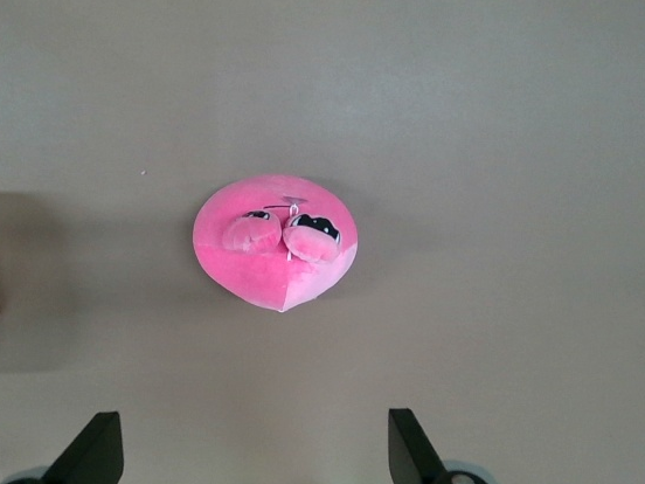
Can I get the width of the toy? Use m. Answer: 0.171
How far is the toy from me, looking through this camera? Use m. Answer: 0.433
